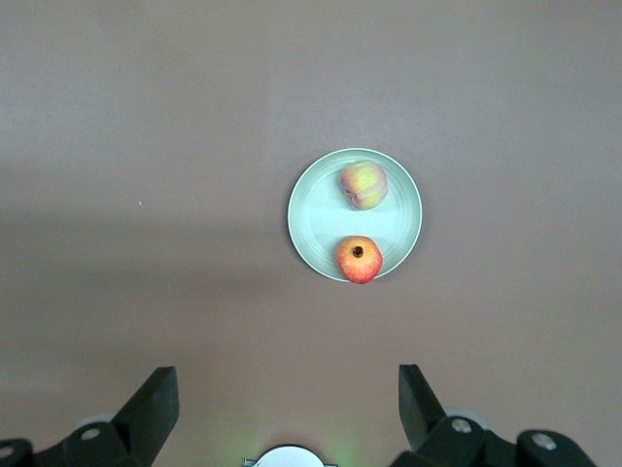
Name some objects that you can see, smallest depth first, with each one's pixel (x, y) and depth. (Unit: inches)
- green and pink apple: [364, 184], 22.6 in
- green and pink apple: [359, 258], 23.3 in
- turquoise plate: [320, 216], 25.4 in

